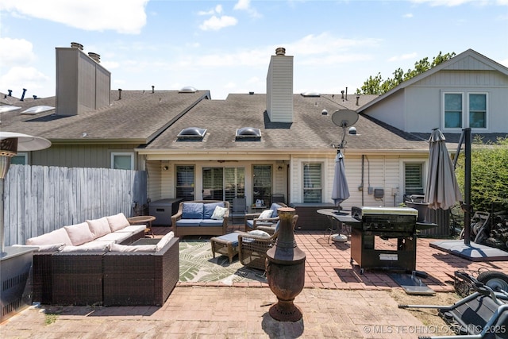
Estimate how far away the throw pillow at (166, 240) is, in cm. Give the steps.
Opposite edges: (155, 248), (173, 232)
Real span ≈ 39.9 cm
Span in pixels = sqrt((173 - 155)^2 + (248 - 232)^2) = 24 px
Focal length ≈ 230 px
Depth = focal length * real span / span in pixels = 230 * 39.9 / 24 = 382.4 cm
